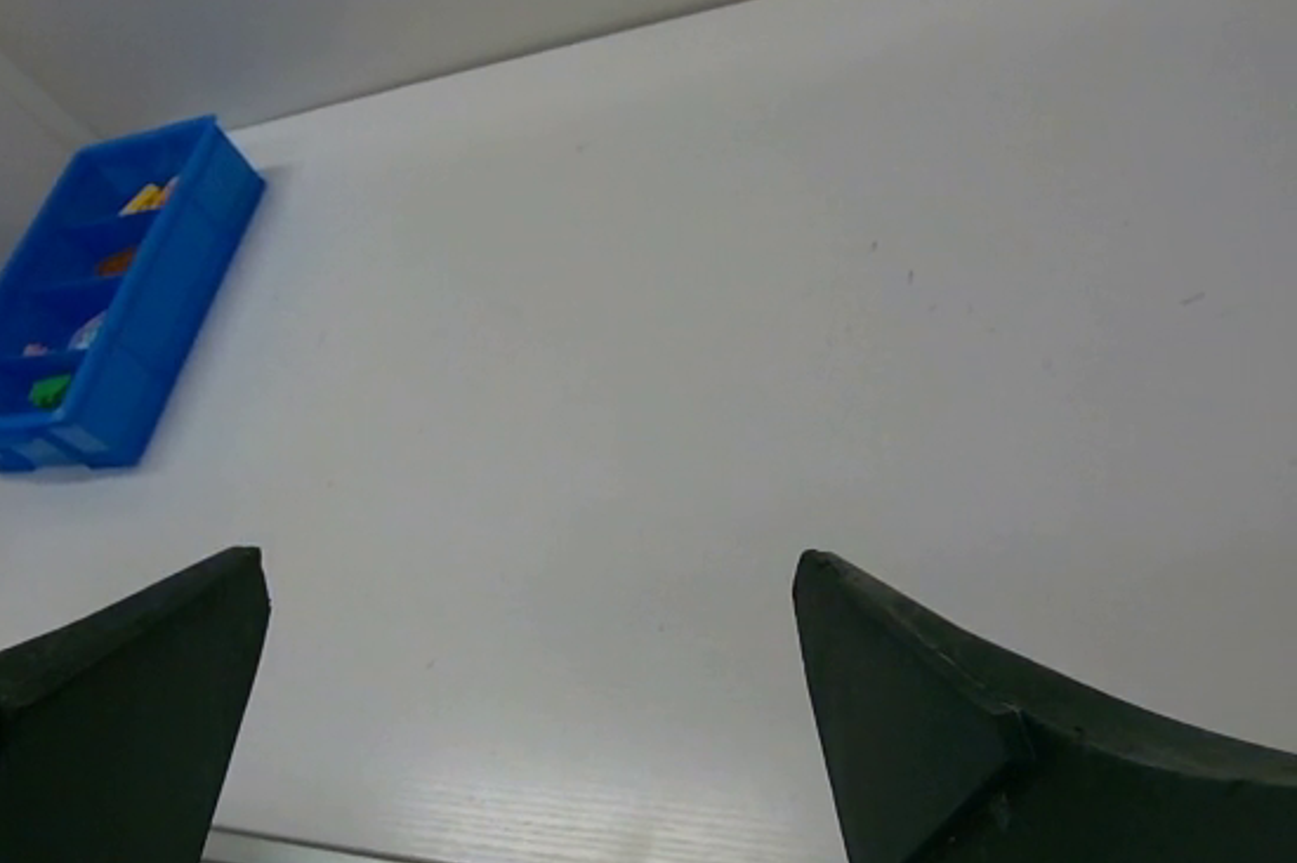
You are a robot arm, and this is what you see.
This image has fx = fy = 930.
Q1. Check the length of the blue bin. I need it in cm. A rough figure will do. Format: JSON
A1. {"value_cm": 37}

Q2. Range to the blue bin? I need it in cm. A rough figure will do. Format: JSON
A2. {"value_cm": 91}

